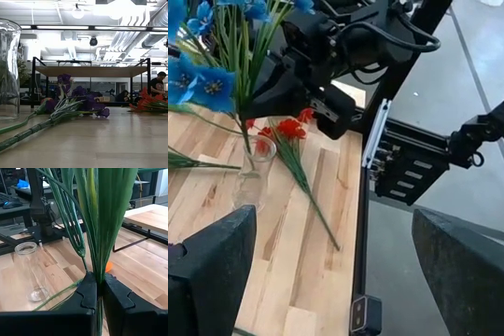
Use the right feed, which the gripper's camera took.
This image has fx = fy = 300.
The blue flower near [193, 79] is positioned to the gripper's left.
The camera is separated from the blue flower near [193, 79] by 25.1 cm.
